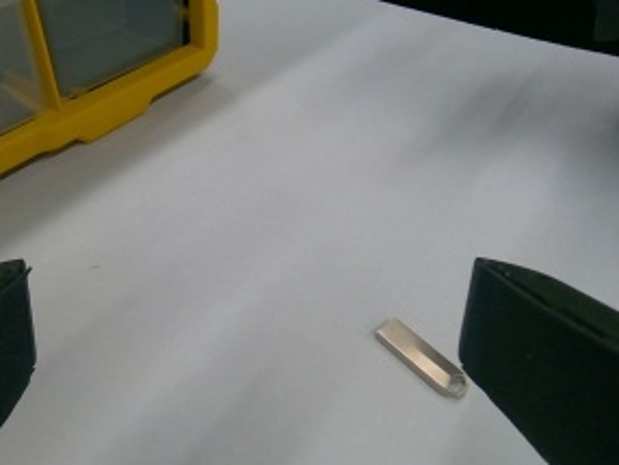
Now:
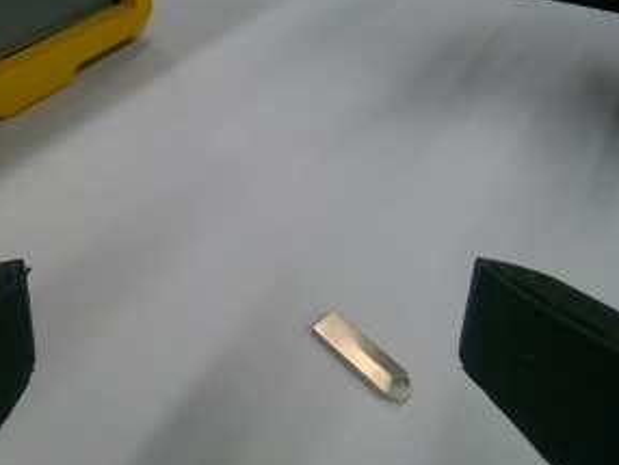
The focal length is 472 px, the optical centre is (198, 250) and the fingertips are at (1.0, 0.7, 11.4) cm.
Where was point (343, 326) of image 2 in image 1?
[404, 331]
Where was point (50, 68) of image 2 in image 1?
[132, 99]
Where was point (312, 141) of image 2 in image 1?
[364, 170]
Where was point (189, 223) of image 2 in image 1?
[257, 238]
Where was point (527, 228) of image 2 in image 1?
[566, 253]
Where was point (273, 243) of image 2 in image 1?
[335, 258]
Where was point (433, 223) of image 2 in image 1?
[480, 246]
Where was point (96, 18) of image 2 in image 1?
[169, 56]
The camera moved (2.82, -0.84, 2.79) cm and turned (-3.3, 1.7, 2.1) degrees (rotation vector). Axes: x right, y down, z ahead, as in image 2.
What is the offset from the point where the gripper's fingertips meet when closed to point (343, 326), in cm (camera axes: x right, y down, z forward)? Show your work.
In image 1: (404, 331)
Lens distortion: small
Corrected for the turn = (404, 331) rotated by (3.3, -1.7, -2.1) degrees = (388, 295)
Disparity in x = 388 - 343 = 45 px
Pixels from centre = 388 - 198 = 190 px
Depth = (focal length × move right - pixels from centre × move ahead) / disparity = (472 × 2.82 - 190 × 2.79) / 45 = (1331.04 - 530.1) / 45 = 800.94 / 45 = 17.8 cm
Right of the camera = (x - centre x) × depth / focal length = (343 - 198) × 17.8 / 472 = 5.5 cm
Down from the camera = (y - centre y) × depth / focal length = (326 - 250) × 17.8 / 472 = 2.9 cm
Offset = (right, down, depth) - fingertips = (5.5, 2.9, 17.8) - (1.0, 0.7, 11.4) = (4.5, 2.2, 6.4) cm
Would closing now pinch that exact spot? no
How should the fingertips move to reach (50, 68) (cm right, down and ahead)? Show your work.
In image 1: (132, 99)
Lens distortion: small
Corrected for the turn = (132, 99) rotated by (3.3, -1.7, -2.1) degrees = (110, 70)
Disparity in x = 110 - 50 = 60 px
Pixels from centre = 110 - 198 = -88 px
Depth = (focal length × move right - pixels from centre × move ahead) / disparity = (472 × 2.82 - (-88) × 2.79) / 60 = (1331.04 - (-245.52)) / 60 = 1576.56 / 60 = 26.3 cm
Right of the camera ≈ -8.3 cm
Down from the camera ≈ -10.3 cm
Offset = (right, down, depth) - fingertips = (-8.3, -10.3, 26.3) - (1.0, 0.7, 11.4) = (-9.3, -11.0, 14.9) cm
Would closing now pinch that exact spot? no
